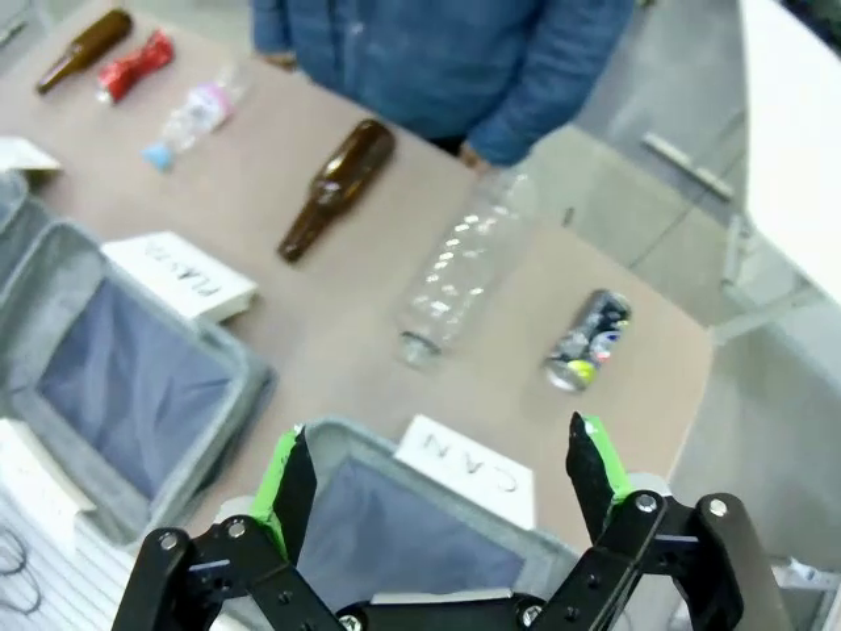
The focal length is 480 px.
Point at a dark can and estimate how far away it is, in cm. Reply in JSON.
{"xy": [590, 339], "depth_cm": 48.1}
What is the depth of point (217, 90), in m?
0.507
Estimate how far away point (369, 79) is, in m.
0.570
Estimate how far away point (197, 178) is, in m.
0.518
